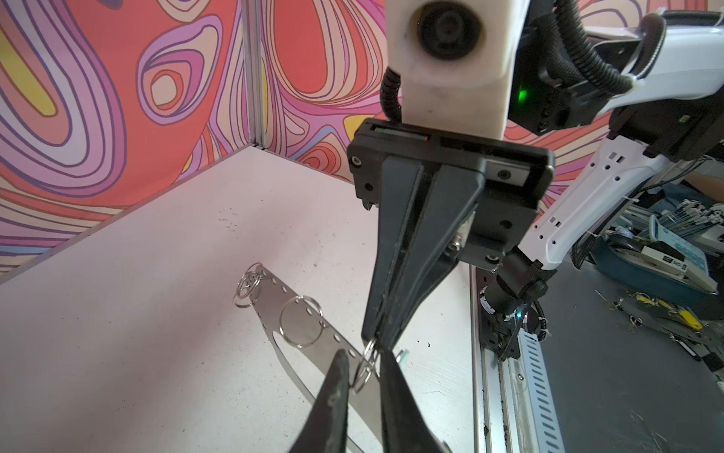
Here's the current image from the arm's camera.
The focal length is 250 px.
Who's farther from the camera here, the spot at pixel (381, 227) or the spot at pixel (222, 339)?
the spot at pixel (222, 339)

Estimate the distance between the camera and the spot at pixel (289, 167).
approx. 75.6 cm

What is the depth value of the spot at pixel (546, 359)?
approx. 46.2 cm

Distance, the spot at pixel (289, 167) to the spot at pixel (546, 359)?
approx. 74.0 cm

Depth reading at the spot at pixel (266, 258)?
approx. 50.0 cm

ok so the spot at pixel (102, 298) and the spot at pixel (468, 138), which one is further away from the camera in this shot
the spot at pixel (102, 298)

